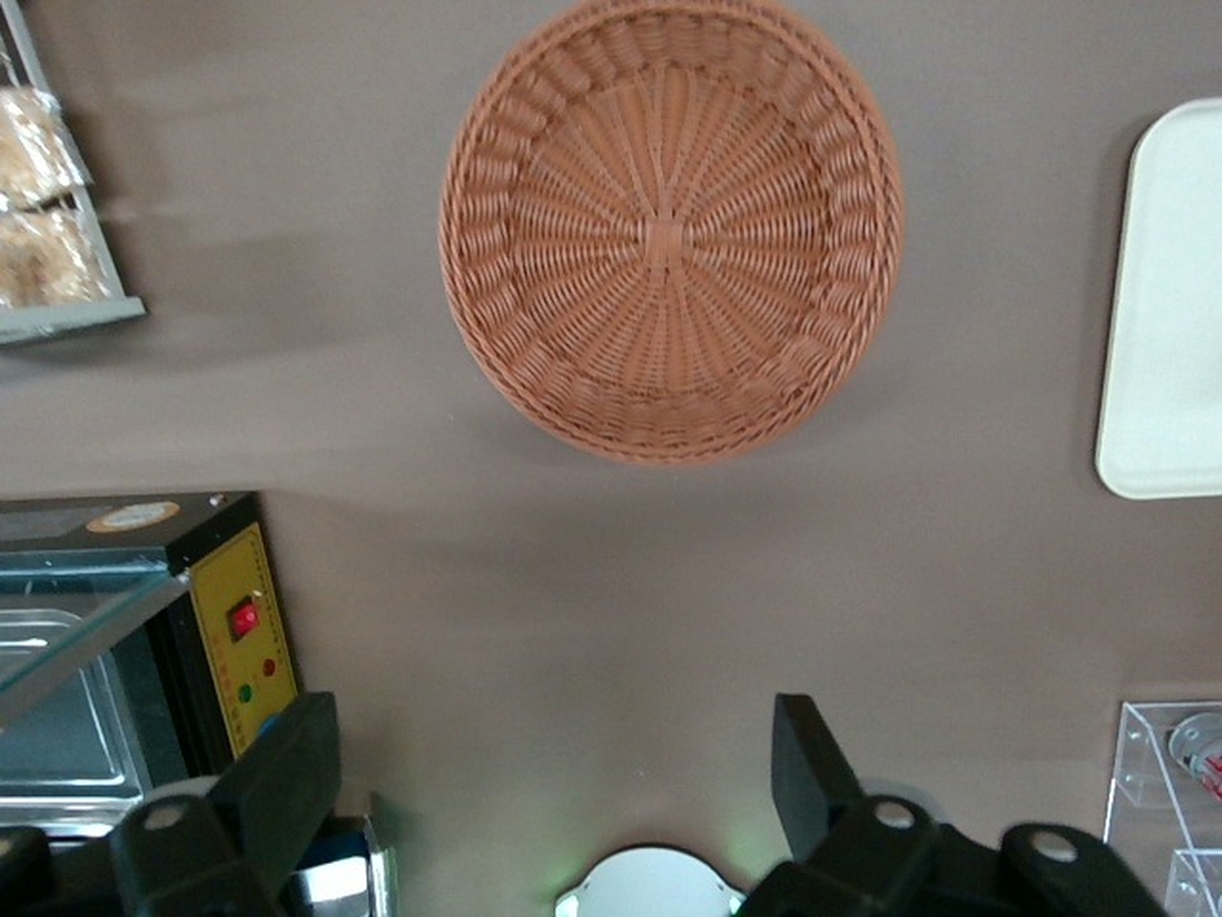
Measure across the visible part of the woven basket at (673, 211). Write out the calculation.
Physical size: about 28.8 cm
Opposite edges: (440, 232), (900, 232)
Size in the image = 900 - 440 = 460 px
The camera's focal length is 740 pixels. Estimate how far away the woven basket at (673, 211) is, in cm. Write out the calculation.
Depth = focal length * physical size / size in the image = 740 * 28.8 / 460 = 46.3 cm
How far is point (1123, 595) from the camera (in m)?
0.572
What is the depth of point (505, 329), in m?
0.514
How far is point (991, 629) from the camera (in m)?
0.590
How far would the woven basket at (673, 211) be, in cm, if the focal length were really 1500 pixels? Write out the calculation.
Depth = focal length * physical size / size in the image = 1500 * 28.8 / 460 = 93.9 cm
